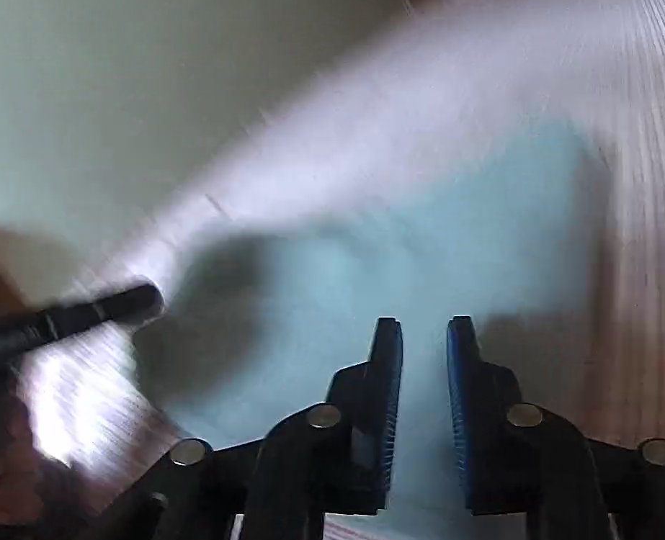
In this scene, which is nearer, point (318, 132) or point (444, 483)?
point (444, 483)

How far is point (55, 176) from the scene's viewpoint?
4.575 ft

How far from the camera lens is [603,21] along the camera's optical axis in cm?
33.4

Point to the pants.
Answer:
(425, 237)

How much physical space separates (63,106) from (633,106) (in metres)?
1.785

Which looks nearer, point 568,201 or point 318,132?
point 568,201

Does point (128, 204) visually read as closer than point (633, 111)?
No

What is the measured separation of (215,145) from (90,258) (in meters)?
0.754

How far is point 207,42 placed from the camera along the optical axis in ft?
5.962

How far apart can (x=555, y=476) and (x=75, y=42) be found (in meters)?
1.940

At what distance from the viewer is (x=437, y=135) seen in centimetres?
30.2

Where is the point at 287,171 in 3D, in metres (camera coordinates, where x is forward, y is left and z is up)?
(0.422, 0.045, 0.094)

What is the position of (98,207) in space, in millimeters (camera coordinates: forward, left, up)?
(1526, 912, 207)

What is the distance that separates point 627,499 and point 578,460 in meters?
0.012

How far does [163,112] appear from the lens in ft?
5.583

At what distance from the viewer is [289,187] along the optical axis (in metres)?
0.376

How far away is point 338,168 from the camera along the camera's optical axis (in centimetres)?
35.0

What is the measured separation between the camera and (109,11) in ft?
4.813
